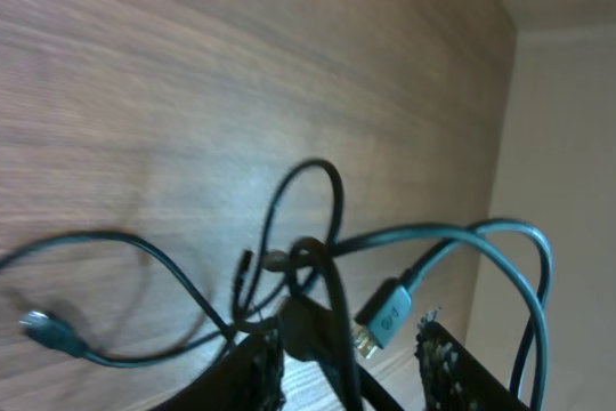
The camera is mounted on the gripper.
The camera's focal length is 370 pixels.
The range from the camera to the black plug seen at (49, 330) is twenty-two centimetres.
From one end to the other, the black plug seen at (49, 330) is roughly four centimetres.
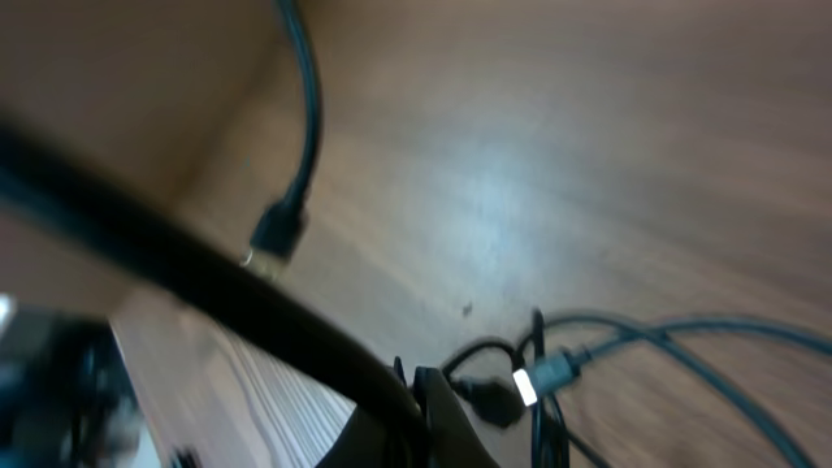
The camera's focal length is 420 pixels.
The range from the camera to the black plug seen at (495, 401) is thirty-five centimetres.
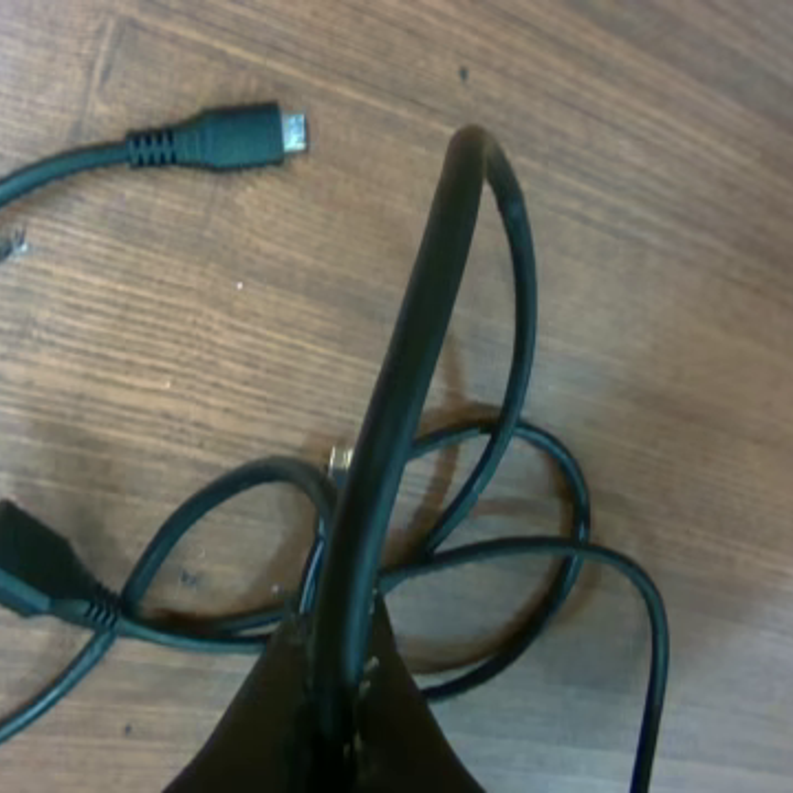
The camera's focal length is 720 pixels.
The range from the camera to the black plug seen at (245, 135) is eighteen centimetres.
